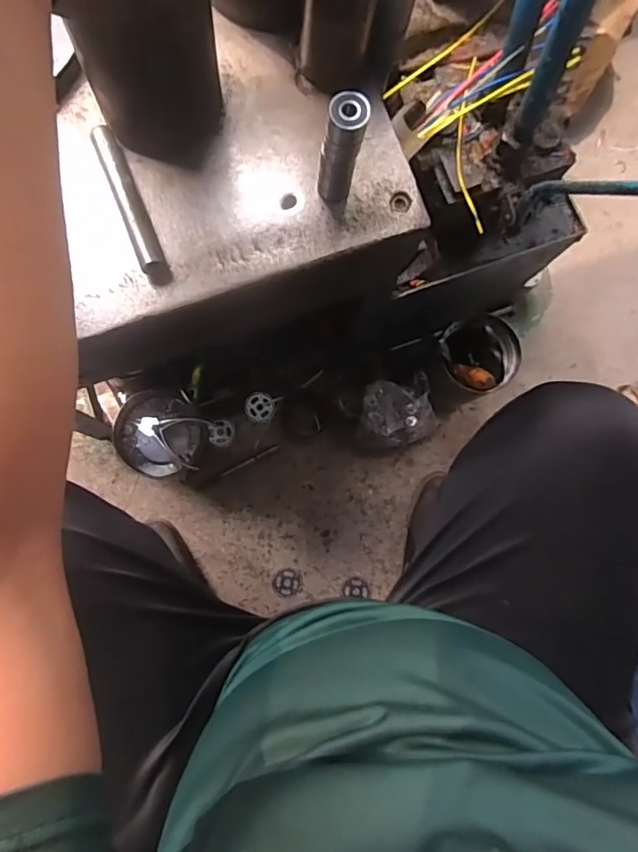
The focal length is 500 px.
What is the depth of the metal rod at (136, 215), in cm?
45.5
